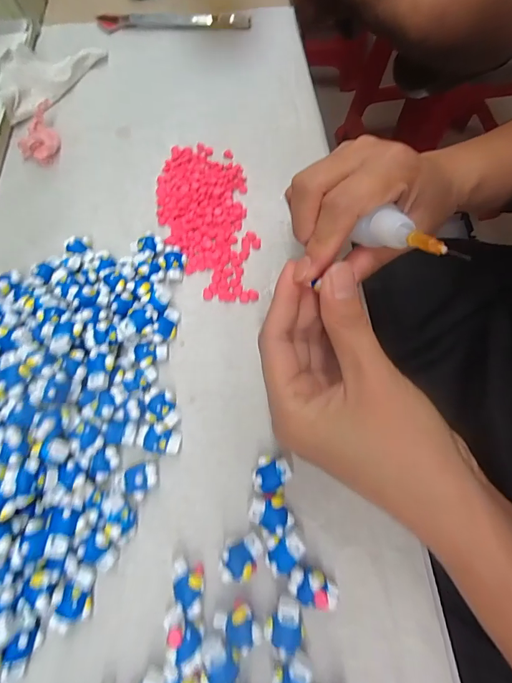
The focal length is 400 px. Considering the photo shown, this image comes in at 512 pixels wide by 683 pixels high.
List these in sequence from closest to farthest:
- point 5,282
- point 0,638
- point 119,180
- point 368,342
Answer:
point 368,342, point 0,638, point 5,282, point 119,180

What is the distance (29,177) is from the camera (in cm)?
27.7

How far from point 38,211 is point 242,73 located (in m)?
0.204

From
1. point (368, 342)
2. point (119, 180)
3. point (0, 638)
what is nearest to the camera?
point (368, 342)

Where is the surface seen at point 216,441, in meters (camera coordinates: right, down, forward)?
(-0.021, 0.045, 0.232)

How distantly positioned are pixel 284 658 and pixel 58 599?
101 mm

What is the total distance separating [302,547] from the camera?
211mm

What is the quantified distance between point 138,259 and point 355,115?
44.23 inches

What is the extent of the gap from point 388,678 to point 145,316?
0.197 metres

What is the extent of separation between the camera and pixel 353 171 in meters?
0.173

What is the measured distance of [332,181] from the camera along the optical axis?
171mm

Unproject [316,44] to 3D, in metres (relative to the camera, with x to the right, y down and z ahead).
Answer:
(0.183, -0.911, 1.017)

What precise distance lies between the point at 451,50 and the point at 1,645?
55.9 centimetres

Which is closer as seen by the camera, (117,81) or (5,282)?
(5,282)

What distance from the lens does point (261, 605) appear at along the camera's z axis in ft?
0.717

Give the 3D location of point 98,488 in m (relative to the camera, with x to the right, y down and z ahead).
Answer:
(-0.078, 0.064, 0.222)

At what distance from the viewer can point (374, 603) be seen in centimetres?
21.5

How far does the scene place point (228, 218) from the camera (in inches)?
10.27

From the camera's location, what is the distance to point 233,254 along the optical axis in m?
0.257

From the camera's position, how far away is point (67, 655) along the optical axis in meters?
0.218

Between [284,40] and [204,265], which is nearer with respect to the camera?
[204,265]

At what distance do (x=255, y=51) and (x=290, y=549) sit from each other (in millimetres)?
363
